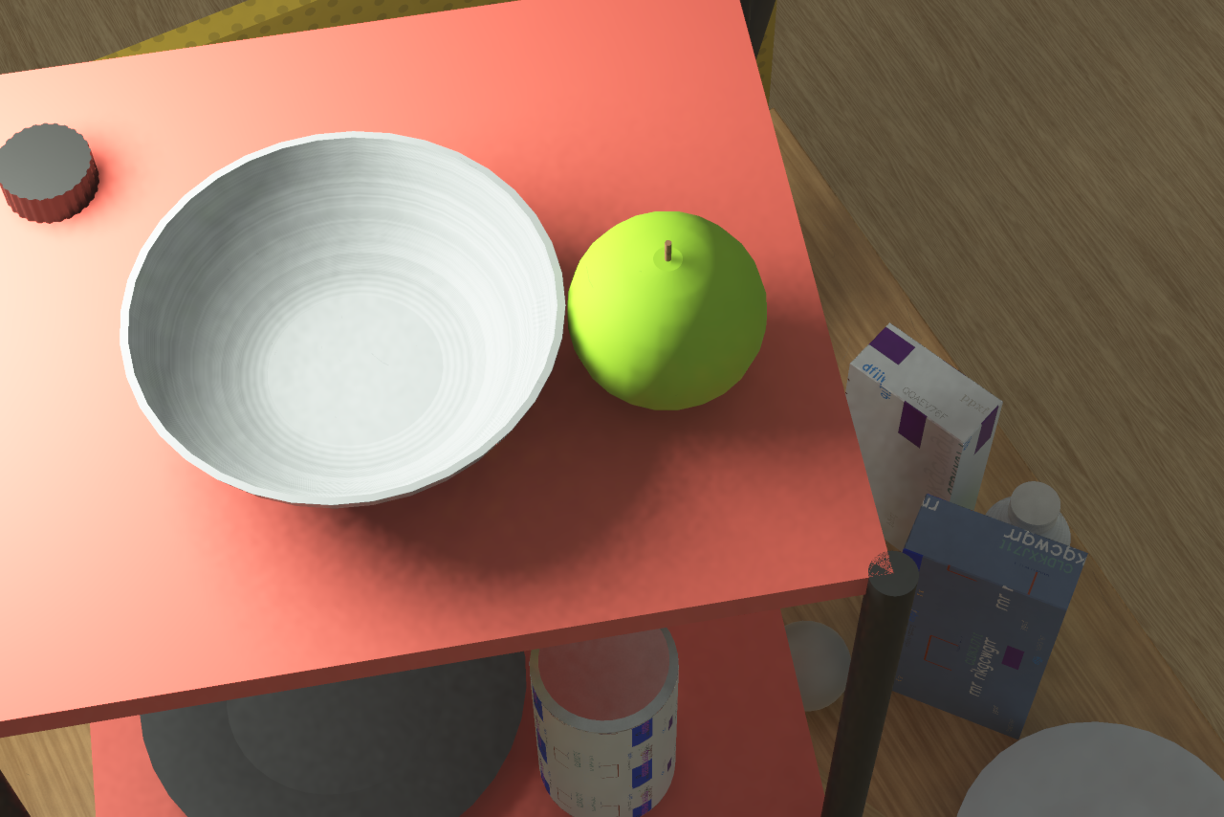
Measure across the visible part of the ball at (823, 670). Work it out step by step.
Real span: about 5.1 cm
Endpoints: (812, 621), (831, 702)
Span in the image = sqrt((831 - 812)^2 + (702 - 621)^2) = 83 px
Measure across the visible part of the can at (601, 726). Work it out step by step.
Real span: about 6.5 cm
Endpoints: (535, 734), (676, 719)
Span in the image = sqrt((676 - 535)^2 + (734 - 719)^2) = 142 px
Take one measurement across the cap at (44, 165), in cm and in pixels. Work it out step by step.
Real span: about 4.1 cm
Endpoints: (32, 126), (62, 219)
Span in the image = sqrt((62 - 32)^2 + (219 - 126)^2) = 98 px
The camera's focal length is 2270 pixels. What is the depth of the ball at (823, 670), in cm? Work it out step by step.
Distance = focal length * real span / span in the image = 2270 * 5.1 / 83 = 139.5 cm
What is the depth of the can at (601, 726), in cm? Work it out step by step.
Distance = focal length * real span / span in the image = 2270 * 6.5 / 142 = 103.9 cm
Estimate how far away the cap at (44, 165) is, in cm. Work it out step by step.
Distance = focal length * real span / span in the image = 2270 * 4.1 / 98 = 95.0 cm
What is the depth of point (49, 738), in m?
1.44
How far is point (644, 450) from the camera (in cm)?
86.4
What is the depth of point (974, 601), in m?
1.30
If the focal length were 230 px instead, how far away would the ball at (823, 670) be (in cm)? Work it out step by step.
Distance = focal length * real span / span in the image = 230 * 5.1 / 83 = 14.1 cm
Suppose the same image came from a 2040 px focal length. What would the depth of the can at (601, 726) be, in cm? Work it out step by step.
Distance = focal length * real span / span in the image = 2040 * 6.5 / 142 = 93.4 cm
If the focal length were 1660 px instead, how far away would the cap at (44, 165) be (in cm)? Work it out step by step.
Distance = focal length * real span / span in the image = 1660 * 4.1 / 98 = 69.4 cm
